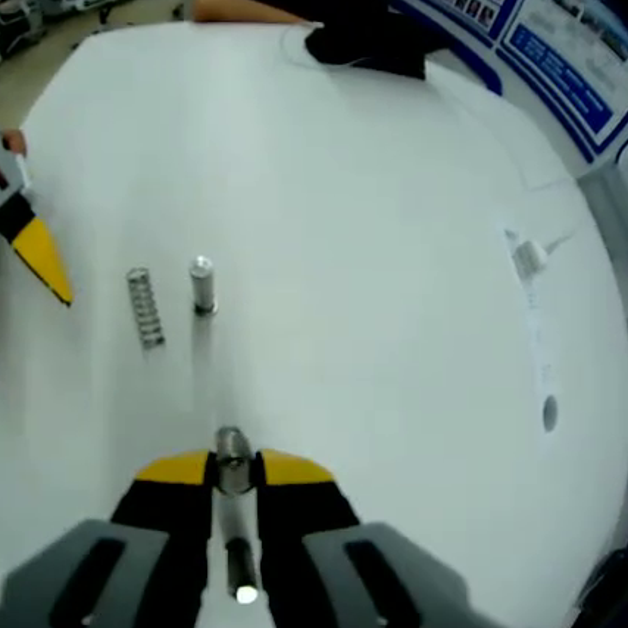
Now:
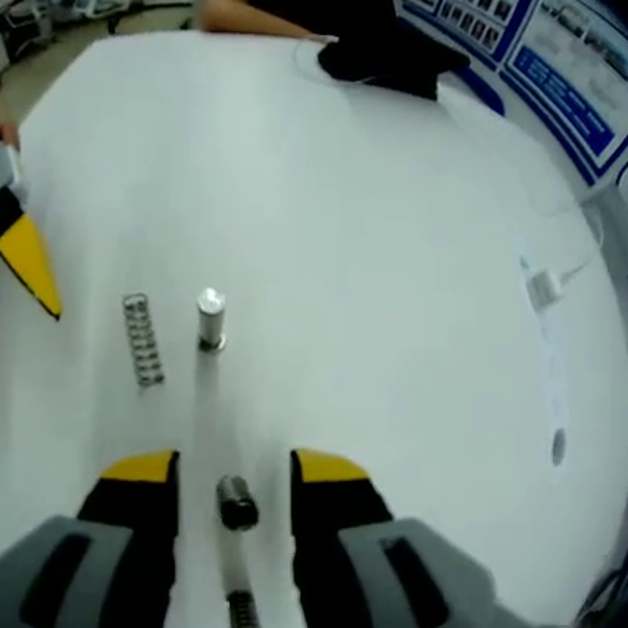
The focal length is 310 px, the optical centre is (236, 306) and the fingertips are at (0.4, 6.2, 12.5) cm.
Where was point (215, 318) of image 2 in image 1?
[206, 282]
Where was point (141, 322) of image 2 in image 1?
[144, 293]
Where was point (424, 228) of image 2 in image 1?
[407, 204]
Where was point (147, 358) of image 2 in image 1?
[149, 323]
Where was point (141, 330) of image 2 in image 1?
[144, 300]
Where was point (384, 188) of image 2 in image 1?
[368, 167]
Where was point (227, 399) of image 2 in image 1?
[222, 359]
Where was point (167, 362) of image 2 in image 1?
[166, 326]
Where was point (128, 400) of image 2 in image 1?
[134, 364]
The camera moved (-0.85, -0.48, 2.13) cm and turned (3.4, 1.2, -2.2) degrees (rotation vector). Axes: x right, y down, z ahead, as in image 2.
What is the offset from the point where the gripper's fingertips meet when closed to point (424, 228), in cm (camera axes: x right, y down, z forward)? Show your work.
Same point in image 1: (407, 204)
Lens distortion: too large to triangulate
Depth ≈ 23.3 cm
Right of the camera ≈ 16.7 cm
Down from the camera ≈ -6.9 cm
Offset = (right, down, depth) − fingertips = (16.7, -6.9, 23.3) − (0.4, 6.2, 12.5) = (16.3, -13.1, 10.8) cm
Between the fingers? no
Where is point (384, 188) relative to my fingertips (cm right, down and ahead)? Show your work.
Same point in image 1: (368, 167)
Lens distortion: large, but it mostly cancels out here
With the camera's turn undone = (368, 167) rotated by (-3.4, -1.2, 2.2) degrees = (362, 194)
Shift in x = 362 − 384 = -22 px
Pixels from centre = 362 − 236 = 126 px
Depth = (focal length × move right − pixels from centre × move ahead) ÷ shift = (310 × (-0.85) − 126 × 2.13) ÷ (-22) = (-263.5 − 268.38) ÷ (-22) = -531.88 ÷ (-22) = 24.2 cm
Right of the camera ≈ 13.4 cm
Down from the camera ≈ -10.6 cm
Offset = (right, down, depth) − fingertips = (13.4, -10.6, 24.2) − (0.4, 6.2, 12.5) = (13.0, -16.8, 11.7) cm
Between the fingers? no
